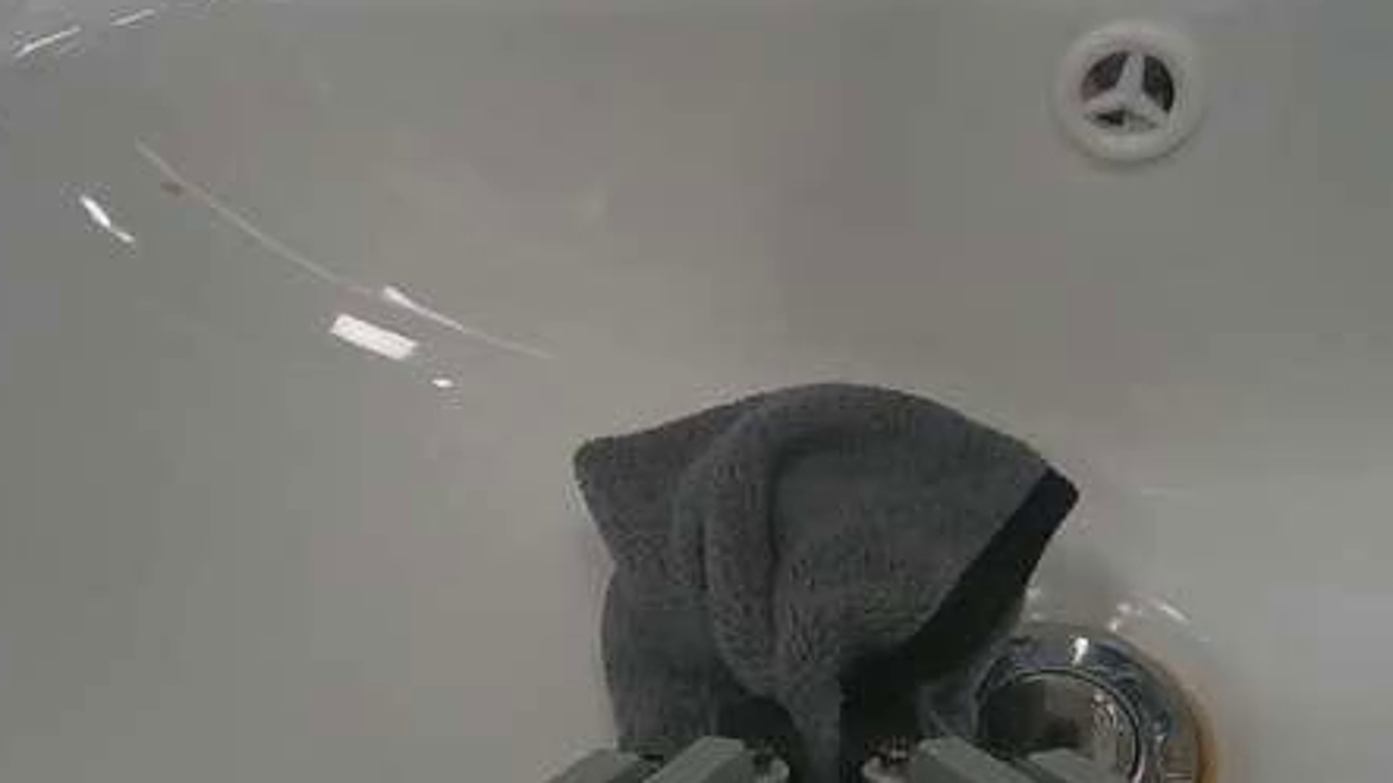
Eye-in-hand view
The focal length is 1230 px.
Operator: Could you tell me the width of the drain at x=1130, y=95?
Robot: 0.027 m
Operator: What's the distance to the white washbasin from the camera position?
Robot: 0.303 m
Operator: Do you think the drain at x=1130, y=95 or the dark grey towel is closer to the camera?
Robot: the dark grey towel
